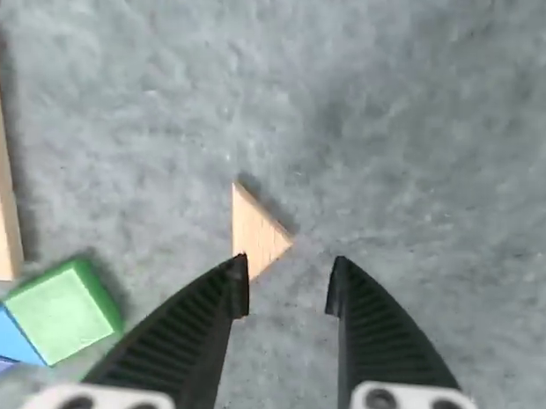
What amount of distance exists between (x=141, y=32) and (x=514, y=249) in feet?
0.57

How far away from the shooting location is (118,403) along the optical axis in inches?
2.83

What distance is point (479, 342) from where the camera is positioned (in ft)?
0.60

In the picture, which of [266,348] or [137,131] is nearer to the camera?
[137,131]

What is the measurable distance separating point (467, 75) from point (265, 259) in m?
0.11

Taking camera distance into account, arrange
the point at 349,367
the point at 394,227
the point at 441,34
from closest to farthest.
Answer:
the point at 349,367, the point at 441,34, the point at 394,227

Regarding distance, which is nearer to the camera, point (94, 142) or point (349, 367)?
point (349, 367)

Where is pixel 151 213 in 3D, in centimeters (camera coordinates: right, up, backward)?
(-5.0, -0.4, -16.4)

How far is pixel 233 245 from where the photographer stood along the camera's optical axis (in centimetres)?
16.7

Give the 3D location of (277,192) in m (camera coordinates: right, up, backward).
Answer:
(0.002, 0.005, -0.162)

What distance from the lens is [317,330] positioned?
0.590ft

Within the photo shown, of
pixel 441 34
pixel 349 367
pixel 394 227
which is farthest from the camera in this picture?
pixel 394 227

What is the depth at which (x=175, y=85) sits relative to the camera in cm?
14.9

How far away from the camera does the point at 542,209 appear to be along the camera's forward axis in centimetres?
16.7

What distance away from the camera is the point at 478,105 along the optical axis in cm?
15.3

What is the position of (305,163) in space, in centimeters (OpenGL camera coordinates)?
(1.3, 1.6, -15.9)

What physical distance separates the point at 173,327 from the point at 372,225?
0.10 metres

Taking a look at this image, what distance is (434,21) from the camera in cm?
14.5

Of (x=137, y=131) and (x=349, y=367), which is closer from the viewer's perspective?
(x=349, y=367)

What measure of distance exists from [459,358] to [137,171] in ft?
0.54

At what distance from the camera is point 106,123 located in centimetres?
15.3

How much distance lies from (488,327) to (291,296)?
90 mm

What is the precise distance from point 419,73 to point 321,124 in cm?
4.0
